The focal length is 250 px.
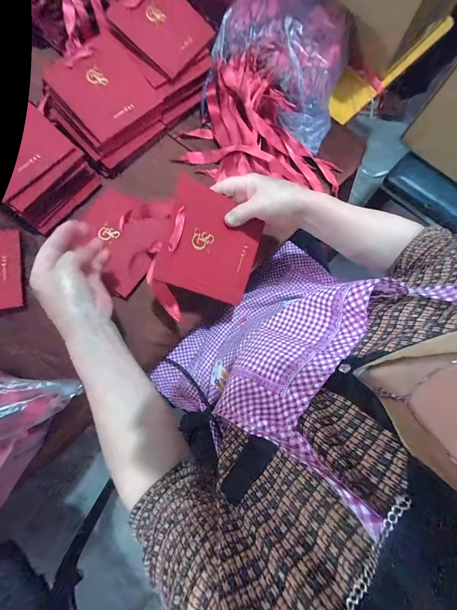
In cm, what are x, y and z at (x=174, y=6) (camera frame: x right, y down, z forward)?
(-9.7, -53.5, 44.3)

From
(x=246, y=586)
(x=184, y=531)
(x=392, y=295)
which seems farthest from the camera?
(x=392, y=295)

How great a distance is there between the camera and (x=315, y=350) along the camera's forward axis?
9.62 inches

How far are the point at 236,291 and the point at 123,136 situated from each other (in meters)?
0.37

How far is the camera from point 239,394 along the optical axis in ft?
0.78

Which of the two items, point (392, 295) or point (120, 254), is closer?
point (392, 295)

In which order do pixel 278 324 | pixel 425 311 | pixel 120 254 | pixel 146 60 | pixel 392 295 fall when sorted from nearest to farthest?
pixel 425 311
pixel 392 295
pixel 278 324
pixel 120 254
pixel 146 60

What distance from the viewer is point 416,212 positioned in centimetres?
58.5

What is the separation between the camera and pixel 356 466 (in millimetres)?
146

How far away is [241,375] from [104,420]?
15.5cm

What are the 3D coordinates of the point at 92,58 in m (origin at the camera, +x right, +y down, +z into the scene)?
(-0.235, -0.425, 0.426)

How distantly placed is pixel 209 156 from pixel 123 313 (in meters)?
0.34

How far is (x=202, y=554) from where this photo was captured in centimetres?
16.7

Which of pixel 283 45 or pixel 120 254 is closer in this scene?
pixel 120 254

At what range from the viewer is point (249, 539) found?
0.514 ft

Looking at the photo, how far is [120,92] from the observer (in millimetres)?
442

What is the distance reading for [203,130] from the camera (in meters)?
0.50

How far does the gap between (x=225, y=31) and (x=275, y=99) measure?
18.2 centimetres

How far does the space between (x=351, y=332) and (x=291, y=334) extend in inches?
2.50

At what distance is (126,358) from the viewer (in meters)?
0.29

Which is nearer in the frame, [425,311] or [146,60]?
[425,311]

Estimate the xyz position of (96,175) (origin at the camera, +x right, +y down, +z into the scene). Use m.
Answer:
(-0.244, -0.239, 0.457)

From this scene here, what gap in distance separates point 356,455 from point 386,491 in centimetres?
2.5
